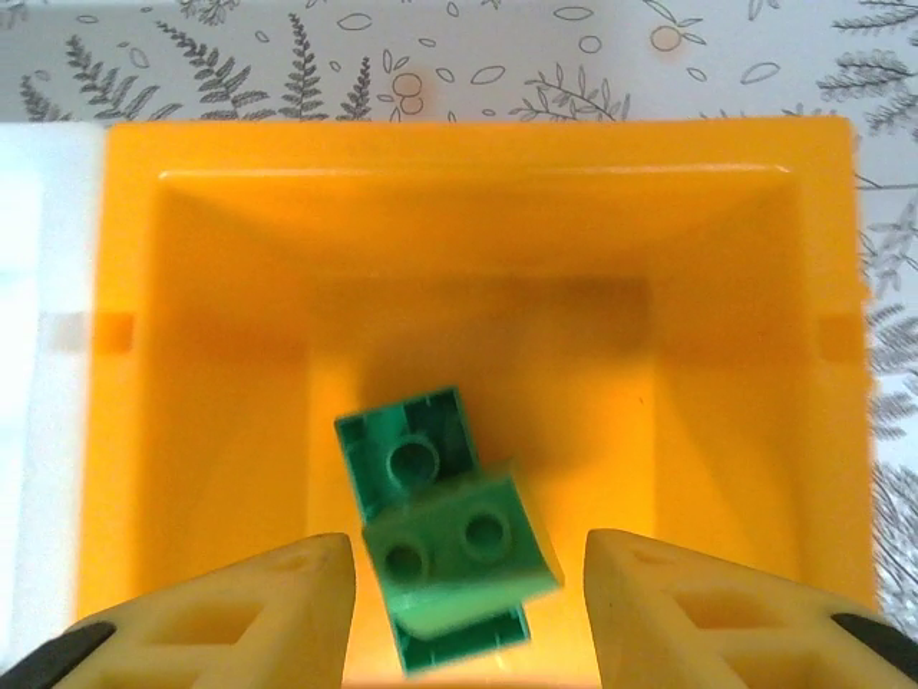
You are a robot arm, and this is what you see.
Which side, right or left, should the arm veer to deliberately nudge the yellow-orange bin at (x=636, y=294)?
Right.
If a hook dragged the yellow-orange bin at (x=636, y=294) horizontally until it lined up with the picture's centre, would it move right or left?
Left.
